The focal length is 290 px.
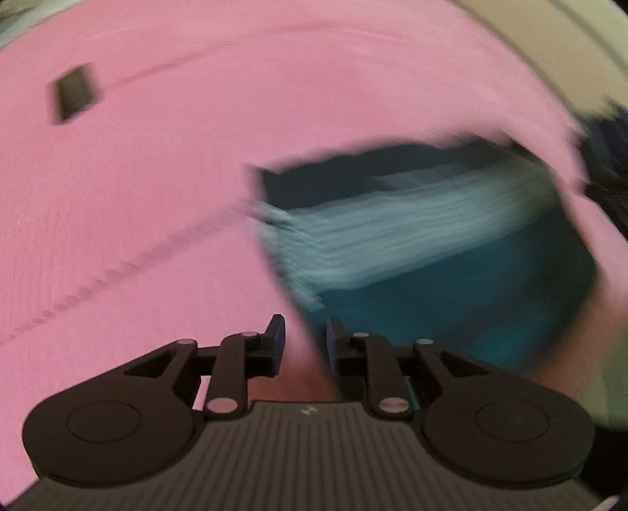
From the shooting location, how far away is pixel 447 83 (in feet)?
1.325

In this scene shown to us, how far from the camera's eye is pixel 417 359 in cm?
8.9

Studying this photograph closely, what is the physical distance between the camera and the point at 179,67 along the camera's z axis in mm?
318

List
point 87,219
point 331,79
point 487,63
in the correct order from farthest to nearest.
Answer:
point 487,63
point 331,79
point 87,219

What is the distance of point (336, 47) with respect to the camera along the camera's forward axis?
1.264 ft

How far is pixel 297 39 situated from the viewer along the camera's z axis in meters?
0.378

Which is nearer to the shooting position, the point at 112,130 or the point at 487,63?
the point at 112,130

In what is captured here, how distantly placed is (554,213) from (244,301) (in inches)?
18.30

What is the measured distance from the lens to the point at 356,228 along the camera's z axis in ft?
0.864

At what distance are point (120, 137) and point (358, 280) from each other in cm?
30.8

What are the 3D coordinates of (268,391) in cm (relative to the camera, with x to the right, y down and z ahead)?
(-3.4, 9.9, 20.7)

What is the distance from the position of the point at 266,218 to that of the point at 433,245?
0.528ft

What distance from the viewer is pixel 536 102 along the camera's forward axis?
506mm

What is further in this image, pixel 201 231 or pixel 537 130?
pixel 537 130

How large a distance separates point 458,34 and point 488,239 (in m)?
0.688

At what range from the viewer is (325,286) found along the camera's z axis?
0.789ft

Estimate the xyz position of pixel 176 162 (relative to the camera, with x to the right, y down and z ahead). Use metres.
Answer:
(-0.138, -0.100, 0.263)

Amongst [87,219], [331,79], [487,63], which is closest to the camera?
[87,219]

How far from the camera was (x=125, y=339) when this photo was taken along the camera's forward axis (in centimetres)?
19.9

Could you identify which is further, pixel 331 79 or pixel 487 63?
pixel 487 63

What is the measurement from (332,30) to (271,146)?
0.331 m

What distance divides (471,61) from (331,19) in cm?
33.0

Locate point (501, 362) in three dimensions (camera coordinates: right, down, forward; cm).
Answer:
(19.2, 10.4, 24.1)
